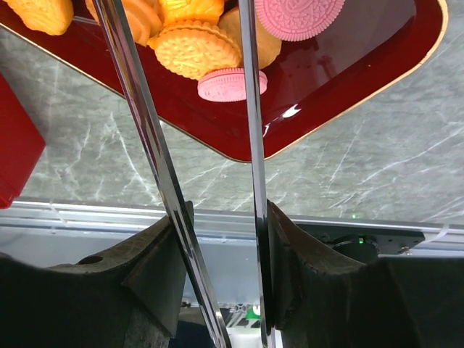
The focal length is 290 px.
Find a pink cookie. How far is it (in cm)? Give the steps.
Location: (291, 19)
Opposite edges: (259, 20), (333, 20)
Size in the image = 333 − 259 = 74 px
Real size ≈ 3.7 cm
Depth = focal length × real size / size in the image = 290 × 3.7 / 74 = 14.5 cm
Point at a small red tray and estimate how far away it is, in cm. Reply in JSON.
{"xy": [322, 75], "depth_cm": 19.7}
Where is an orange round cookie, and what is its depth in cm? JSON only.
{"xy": [192, 48], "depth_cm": 15.2}
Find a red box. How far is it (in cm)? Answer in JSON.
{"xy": [22, 141], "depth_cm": 22.4}
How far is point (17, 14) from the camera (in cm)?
15.2
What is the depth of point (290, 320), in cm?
7.5
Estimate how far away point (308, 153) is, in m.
0.268
